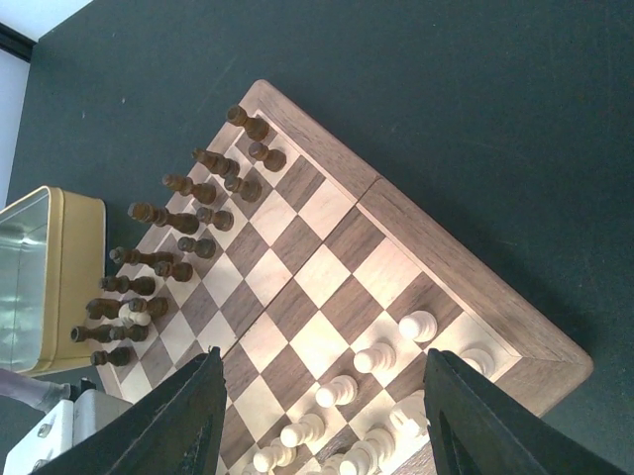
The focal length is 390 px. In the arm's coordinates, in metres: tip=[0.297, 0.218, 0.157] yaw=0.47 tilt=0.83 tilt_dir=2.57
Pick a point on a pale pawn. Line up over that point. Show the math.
Pale pawn: pixel (309, 429)
Going straight down, the gripper lands at: (450, 349)
Error right in the picture ≈ -0.074 m
Error up in the picture ≈ -0.044 m
Picture right, in the arm's axes = (cos(yaw), sin(yaw)) = (cos(0.47), sin(0.47)) = (0.892, 0.453)
Picture up, in the arm's axes = (-sin(yaw), cos(yaw)) = (-0.453, 0.892)
Move = error right · picture right + error up · picture up = -0.074 · (0.892, 0.453) + (-0.044) · (-0.453, 0.892) = (-0.046, -0.073) m
Goal = tip + move = (0.297, 0.218) + (-0.046, -0.073) = (0.251, 0.145) m
Distance to move = √((-0.046)² + (-0.073)²) = 0.086 m
Lined up before the move (within 0.02 m)? 0.086 ≥ 0.02, so no
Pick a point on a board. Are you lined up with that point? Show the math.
Board: pixel (315, 274)
Going straight down, the gripper lands at: (450, 349)
Error right in the picture ≈ -0.074 m
Error up in the picture ≈ 0.046 m
Picture right, in the arm's axes = (cos(yaw), sin(yaw)) = (cos(0.47), sin(0.47)) = (0.892, 0.453)
Picture up, in the arm's axes = (-sin(yaw), cos(yaw)) = (-0.453, 0.892)
Move = error right · picture right + error up · picture up = -0.074 · (0.892, 0.453) + 0.046 · (-0.453, 0.892) = (-0.087, 0.008) m
Goal = tip + move = (0.297, 0.218) + (-0.087, 0.008) = (0.210, 0.226) m
Distance to move = √((-0.087)² + 0.008²) = 0.087 m
Lined up (within 0.02 m)? 0.087 ≥ 0.02, so no
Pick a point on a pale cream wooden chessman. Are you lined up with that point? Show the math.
Pale cream wooden chessman: pixel (340, 391)
Going straight down, the gripper lands at: (450, 349)
Error right in the picture ≈ -0.051 m
Error up in the picture ≈ -0.020 m
Picture right, in the arm's axes = (cos(yaw), sin(yaw)) = (cos(0.47), sin(0.47)) = (0.892, 0.453)
Picture up, in the arm's axes = (-sin(yaw), cos(yaw)) = (-0.453, 0.892)
Move = error right · picture right + error up · picture up = -0.051 · (0.892, 0.453) + (-0.020) · (-0.453, 0.892) = (-0.036, -0.041) m
Goal = tip + move = (0.297, 0.218) + (-0.036, -0.041) = (0.261, 0.177) m
Distance to move = √((-0.036)² + (-0.041)²) = 0.055 m
Lined up (within 0.02 m)? 0.055 ≥ 0.02, so no
